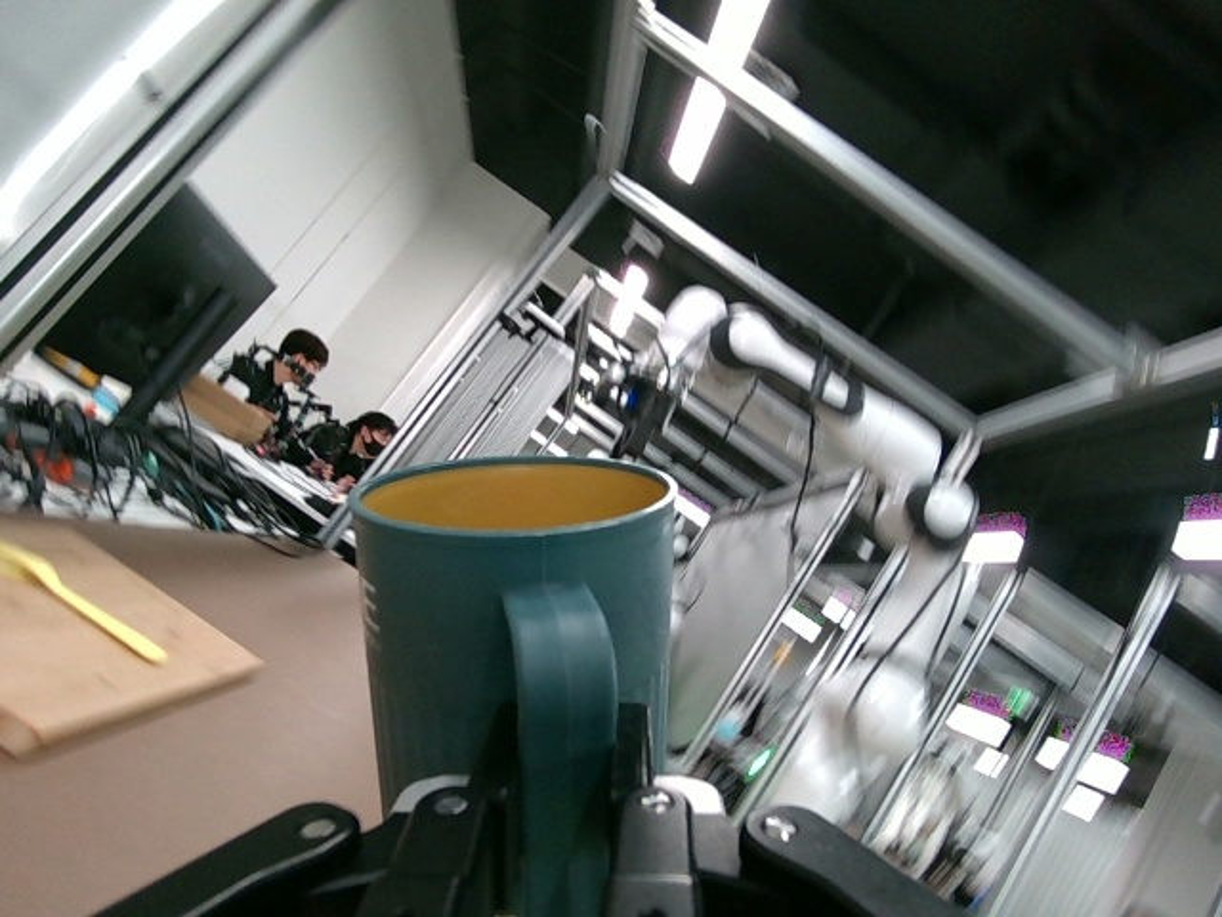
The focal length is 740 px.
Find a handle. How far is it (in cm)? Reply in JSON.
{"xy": [558, 625], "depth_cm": 13.1}
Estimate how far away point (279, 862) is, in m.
0.101
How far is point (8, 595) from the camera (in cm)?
52.8
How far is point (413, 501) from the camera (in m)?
0.190
